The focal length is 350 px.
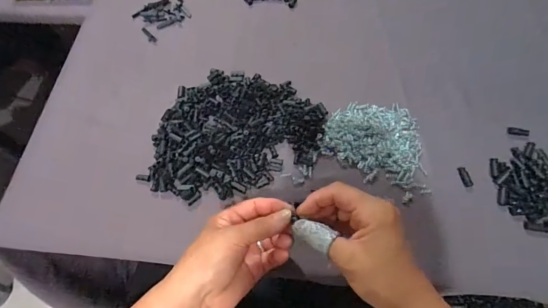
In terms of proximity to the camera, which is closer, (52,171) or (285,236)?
(285,236)

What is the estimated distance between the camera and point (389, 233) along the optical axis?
27.3cm

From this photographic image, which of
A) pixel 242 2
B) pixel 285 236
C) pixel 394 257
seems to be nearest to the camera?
pixel 394 257

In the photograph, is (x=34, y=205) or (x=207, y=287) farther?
(x=34, y=205)

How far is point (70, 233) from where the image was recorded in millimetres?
481

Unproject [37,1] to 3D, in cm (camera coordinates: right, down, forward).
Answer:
(-41.5, -26.7, 61.2)

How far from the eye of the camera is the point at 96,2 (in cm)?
54.8

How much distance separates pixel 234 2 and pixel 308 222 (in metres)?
0.405

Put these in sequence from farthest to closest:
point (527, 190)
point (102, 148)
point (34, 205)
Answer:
point (102, 148), point (34, 205), point (527, 190)

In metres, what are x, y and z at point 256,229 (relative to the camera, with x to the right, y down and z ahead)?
(-0.016, 0.068, 0.315)

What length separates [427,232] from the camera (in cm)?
39.6

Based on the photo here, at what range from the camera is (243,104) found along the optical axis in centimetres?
45.5

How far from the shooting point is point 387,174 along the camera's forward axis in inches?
16.79

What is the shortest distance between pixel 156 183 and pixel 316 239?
0.706 feet

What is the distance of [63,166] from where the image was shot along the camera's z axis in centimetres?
47.3

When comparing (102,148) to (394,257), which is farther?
(102,148)

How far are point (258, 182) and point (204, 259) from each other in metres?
0.141

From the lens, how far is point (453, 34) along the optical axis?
0.604 metres

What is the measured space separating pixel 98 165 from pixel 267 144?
0.258 metres

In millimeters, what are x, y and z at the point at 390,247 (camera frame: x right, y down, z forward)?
(91, 74, 274)

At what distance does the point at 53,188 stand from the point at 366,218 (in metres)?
0.412

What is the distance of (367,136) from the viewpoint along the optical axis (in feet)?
1.453

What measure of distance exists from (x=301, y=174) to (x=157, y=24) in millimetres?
329
